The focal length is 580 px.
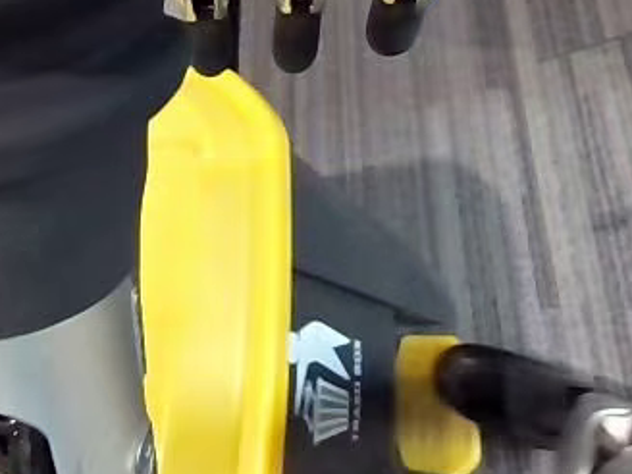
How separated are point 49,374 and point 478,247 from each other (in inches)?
24.42

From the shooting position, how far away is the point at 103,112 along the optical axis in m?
0.06

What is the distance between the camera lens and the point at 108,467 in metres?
0.08

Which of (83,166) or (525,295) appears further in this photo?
(525,295)

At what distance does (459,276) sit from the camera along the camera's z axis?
0.66 m

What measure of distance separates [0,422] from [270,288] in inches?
7.00

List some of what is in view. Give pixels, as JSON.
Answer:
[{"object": "yellow pedal", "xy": [436, 411]}]

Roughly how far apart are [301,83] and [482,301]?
0.39 meters

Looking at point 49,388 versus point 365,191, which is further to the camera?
point 365,191

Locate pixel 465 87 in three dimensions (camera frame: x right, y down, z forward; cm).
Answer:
(17.0, -17.5, 70.3)

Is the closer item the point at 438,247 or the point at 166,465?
the point at 166,465

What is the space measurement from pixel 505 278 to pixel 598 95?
206mm

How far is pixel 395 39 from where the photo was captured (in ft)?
0.59

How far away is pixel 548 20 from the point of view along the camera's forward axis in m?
0.68

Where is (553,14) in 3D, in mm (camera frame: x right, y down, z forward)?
(257, -246, 676)

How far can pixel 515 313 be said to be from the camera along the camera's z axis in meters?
0.62

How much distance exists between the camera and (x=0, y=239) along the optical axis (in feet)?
0.18

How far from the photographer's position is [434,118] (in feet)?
2.33
